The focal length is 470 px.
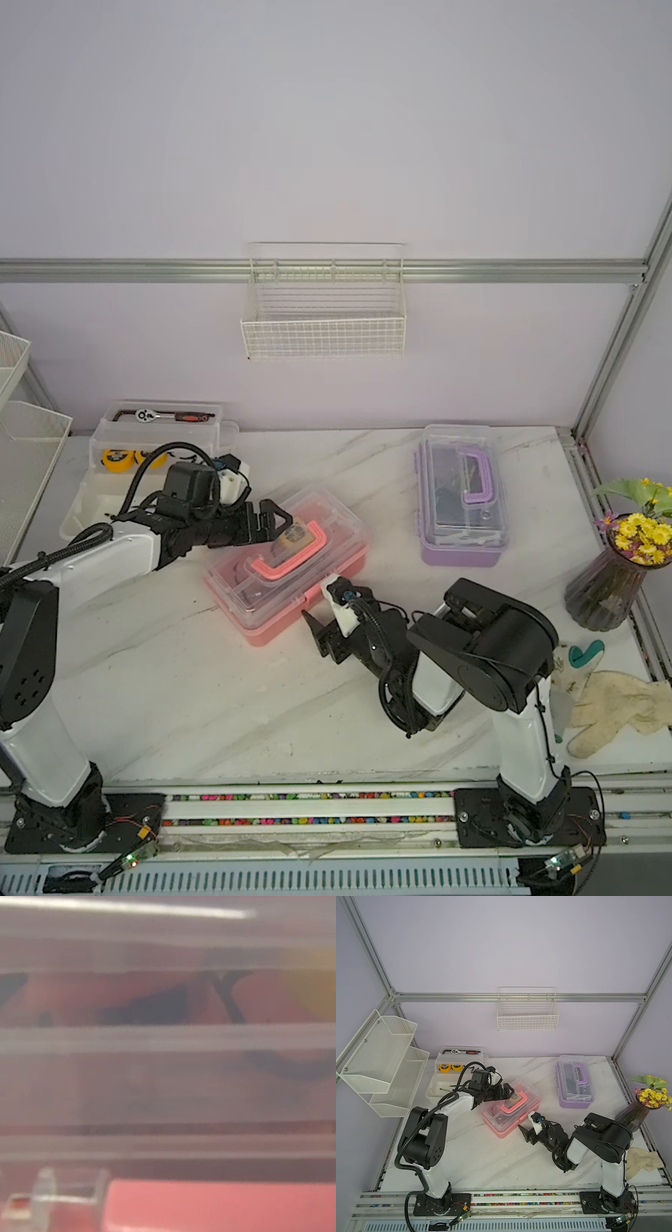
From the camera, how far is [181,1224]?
0.263 ft

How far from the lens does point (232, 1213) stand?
7.9 centimetres

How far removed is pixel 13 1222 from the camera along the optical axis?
0.302ft

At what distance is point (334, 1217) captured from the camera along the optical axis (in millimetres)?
76

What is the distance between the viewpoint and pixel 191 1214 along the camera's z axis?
0.264ft

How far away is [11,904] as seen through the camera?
81mm
